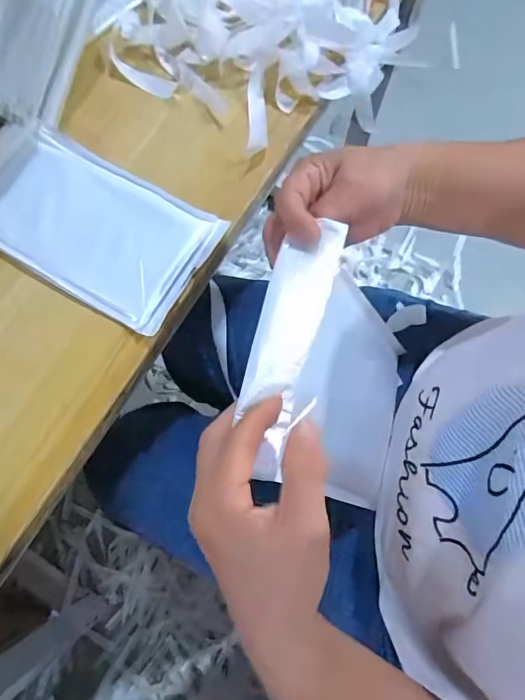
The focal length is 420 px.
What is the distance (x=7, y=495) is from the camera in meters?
0.345

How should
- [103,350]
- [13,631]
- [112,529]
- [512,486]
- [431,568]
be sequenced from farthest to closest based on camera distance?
[112,529] → [13,631] → [103,350] → [431,568] → [512,486]

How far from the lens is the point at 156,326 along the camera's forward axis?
367mm

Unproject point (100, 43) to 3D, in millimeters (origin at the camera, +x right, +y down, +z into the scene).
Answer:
(-170, -318, 464)

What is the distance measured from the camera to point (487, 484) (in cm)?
25.8

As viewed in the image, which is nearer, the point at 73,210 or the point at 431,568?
the point at 431,568

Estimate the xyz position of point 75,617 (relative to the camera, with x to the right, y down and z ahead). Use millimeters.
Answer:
(-403, 577, 864)

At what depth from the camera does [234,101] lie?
1.449 feet

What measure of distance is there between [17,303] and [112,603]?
82.4 cm

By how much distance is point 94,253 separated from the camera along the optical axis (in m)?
0.399

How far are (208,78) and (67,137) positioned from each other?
152mm

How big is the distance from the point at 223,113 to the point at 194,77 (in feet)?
0.159

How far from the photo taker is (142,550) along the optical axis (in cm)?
99.9

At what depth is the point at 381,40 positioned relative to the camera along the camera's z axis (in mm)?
451

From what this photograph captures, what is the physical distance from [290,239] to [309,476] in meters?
0.156

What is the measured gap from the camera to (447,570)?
0.945ft

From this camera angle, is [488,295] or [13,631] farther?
[488,295]

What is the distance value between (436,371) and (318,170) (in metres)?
0.187

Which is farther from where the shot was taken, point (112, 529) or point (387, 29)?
point (112, 529)

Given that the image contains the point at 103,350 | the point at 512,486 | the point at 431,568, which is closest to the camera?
the point at 512,486

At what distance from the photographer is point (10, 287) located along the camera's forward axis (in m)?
0.392

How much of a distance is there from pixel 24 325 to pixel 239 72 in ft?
1.076

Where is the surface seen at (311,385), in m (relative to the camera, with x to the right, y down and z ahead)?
(0.037, 0.028, 0.321)
